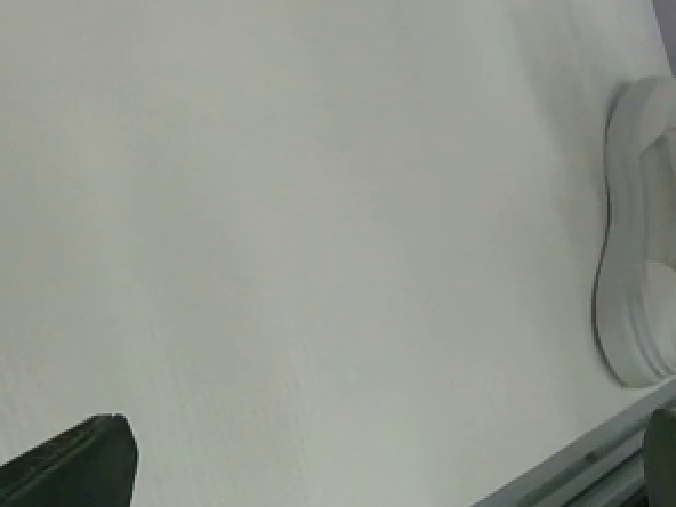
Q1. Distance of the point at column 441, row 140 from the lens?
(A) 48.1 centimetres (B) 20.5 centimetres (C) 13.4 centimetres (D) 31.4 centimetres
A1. A

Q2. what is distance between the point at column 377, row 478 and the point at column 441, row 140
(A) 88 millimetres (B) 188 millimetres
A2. B

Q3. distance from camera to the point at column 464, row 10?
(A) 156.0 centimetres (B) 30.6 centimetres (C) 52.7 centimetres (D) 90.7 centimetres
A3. C

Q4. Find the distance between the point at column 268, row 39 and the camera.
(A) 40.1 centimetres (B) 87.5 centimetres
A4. A

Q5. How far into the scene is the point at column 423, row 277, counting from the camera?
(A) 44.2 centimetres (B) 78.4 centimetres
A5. A

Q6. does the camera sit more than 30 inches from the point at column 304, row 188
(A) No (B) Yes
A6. A

